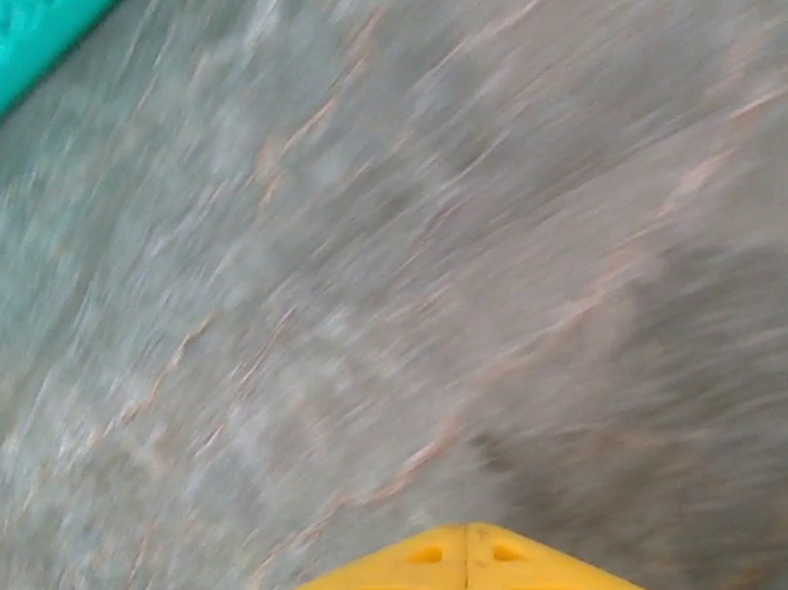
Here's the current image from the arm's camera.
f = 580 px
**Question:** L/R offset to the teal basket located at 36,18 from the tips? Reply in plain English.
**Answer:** The sideways correction needed to align the end effector with the teal basket located at 36,18 is 9.3 cm left.

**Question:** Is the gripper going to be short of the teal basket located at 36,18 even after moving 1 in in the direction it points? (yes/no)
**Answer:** yes

